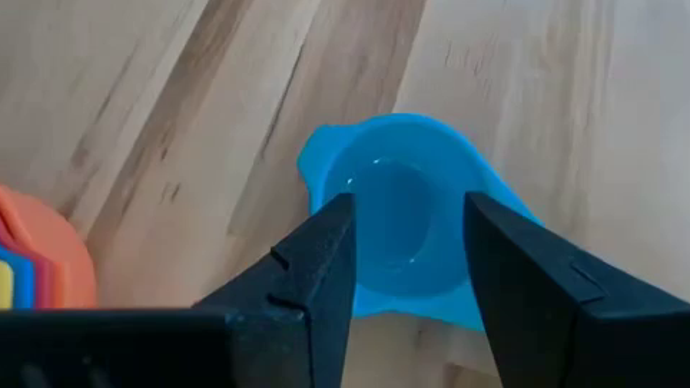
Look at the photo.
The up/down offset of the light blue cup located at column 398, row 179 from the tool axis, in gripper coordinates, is 2.1 cm down.
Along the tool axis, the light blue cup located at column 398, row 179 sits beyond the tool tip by 5.8 cm.
